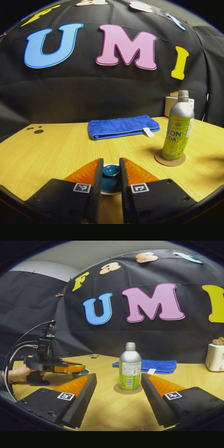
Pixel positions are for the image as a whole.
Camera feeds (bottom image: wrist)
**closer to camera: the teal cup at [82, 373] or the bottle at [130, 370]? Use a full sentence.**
Of the teal cup at [82, 373] and the bottle at [130, 370], the one in front from the camera's view is the bottle.

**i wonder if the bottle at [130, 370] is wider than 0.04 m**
Yes.

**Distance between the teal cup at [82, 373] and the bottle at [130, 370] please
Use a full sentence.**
The estimated distance from the bottle at [130, 370] to the teal cup at [82, 373] is 19.0 cm.

